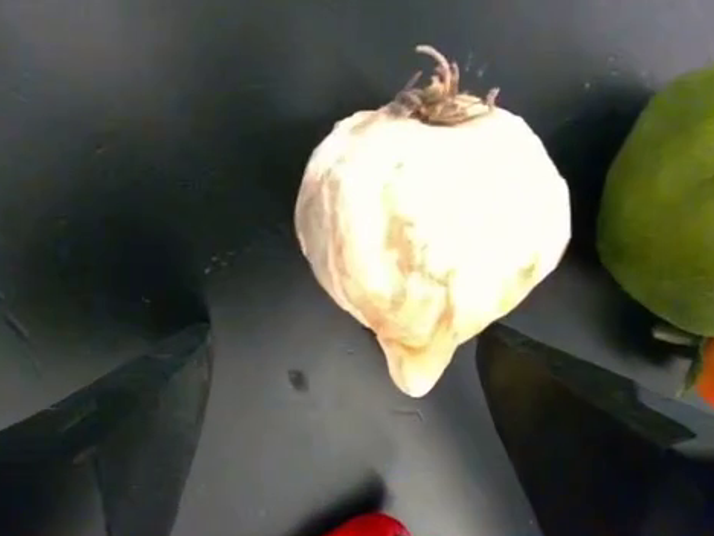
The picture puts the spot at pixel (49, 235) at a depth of nine centimetres.
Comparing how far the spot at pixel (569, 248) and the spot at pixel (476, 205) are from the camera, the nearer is the spot at pixel (476, 205).
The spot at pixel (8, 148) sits nine centimetres from the camera.
